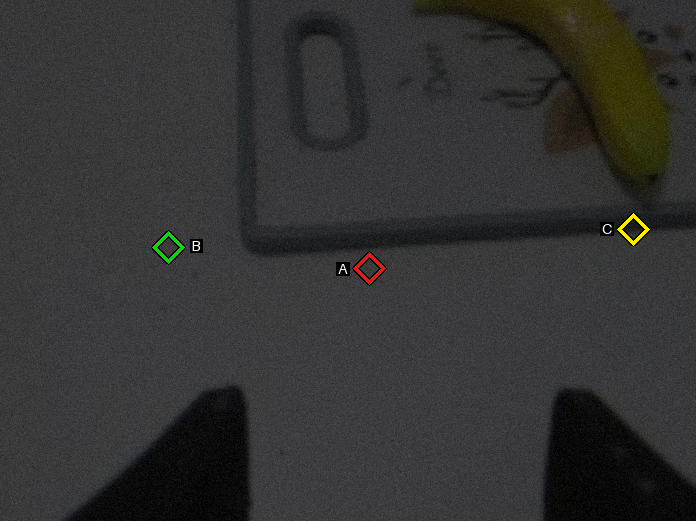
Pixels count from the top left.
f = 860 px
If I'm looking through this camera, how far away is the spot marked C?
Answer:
~417 mm.
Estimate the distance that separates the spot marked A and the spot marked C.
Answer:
~131 mm.
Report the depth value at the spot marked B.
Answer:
~415 mm.
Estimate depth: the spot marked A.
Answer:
~406 mm.
